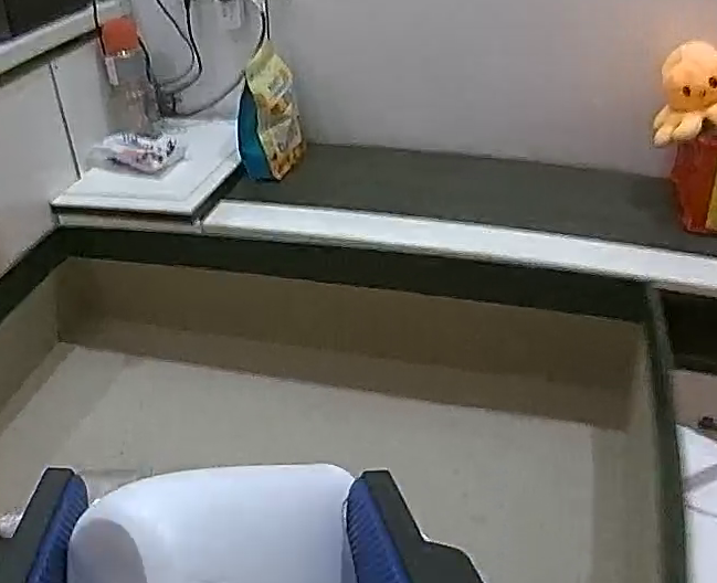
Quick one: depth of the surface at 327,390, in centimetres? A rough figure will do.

29cm

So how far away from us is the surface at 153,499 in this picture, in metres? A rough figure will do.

0.08m

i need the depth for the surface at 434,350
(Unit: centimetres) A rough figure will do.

29cm

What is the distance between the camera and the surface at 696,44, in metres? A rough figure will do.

0.95m

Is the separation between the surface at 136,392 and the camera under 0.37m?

yes

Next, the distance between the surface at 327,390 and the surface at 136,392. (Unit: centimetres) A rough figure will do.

8cm

